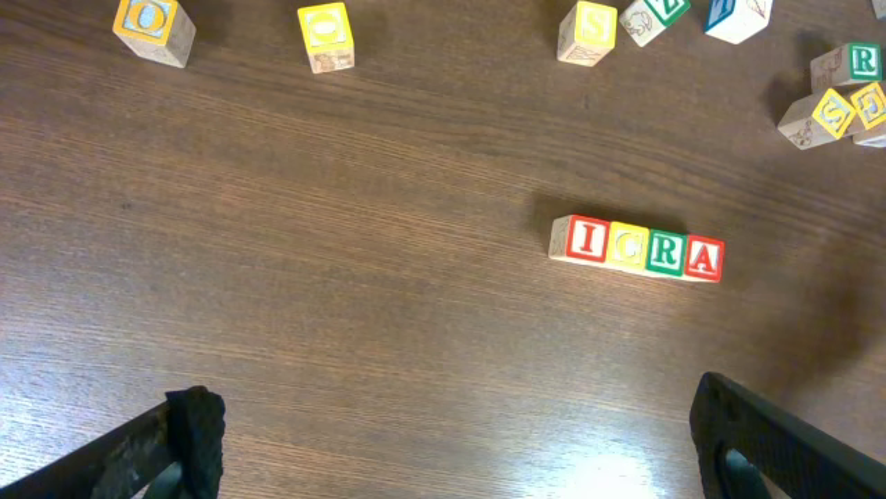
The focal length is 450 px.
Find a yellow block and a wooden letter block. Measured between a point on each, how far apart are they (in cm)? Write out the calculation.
Yellow block: at (629, 236), depth ≈ 31.5 cm
Wooden letter block: at (586, 43), depth ≈ 31.7 cm
Gap across the image ≈ 13.9 cm
Depth gap = 31.7 - 31.5 = 0.2 cm
Total distance = √(gap across the image² + depth gap²) = √(13.9² + 0.2²) = 13.9 cm
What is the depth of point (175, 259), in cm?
29.3
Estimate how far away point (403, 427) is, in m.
0.312
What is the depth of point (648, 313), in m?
0.347
